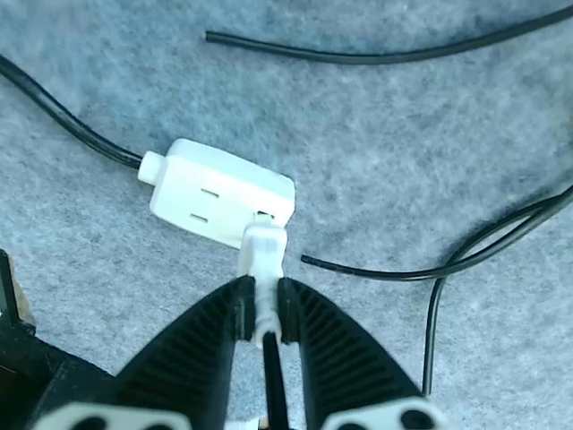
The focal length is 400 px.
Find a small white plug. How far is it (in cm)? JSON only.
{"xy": [209, 192], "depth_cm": 14.0}
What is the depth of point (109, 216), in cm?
17.2
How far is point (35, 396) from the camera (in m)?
0.236
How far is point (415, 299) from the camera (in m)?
0.192
